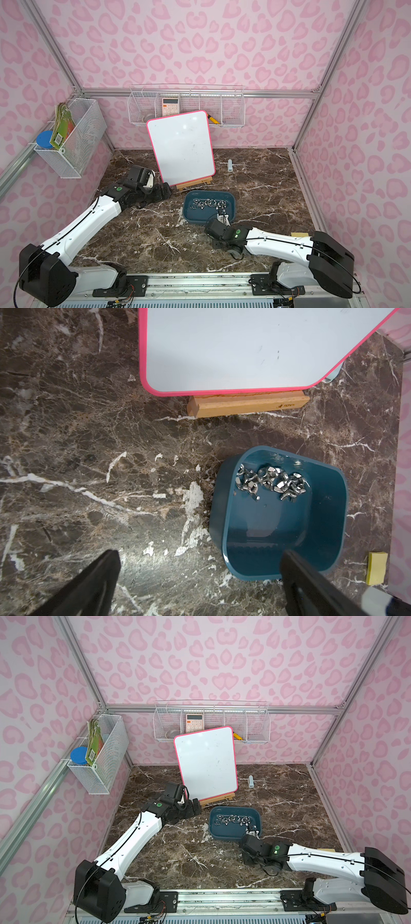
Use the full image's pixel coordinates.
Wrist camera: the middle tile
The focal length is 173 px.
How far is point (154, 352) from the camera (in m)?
0.143
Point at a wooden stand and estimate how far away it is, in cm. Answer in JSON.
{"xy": [249, 404], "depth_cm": 22.4}
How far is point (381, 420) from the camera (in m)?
0.465
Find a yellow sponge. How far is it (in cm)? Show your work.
Location: (376, 568)
Edges: (375, 584), (378, 552)
Size in pixels = √((378 − 375)² + (584 − 552)²) = 32 px
Real size ≈ 8.3 cm
Depth = focal length × real size / size in pixels = 173 × 8.3 / 32 = 44.9 cm
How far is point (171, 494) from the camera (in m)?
0.246
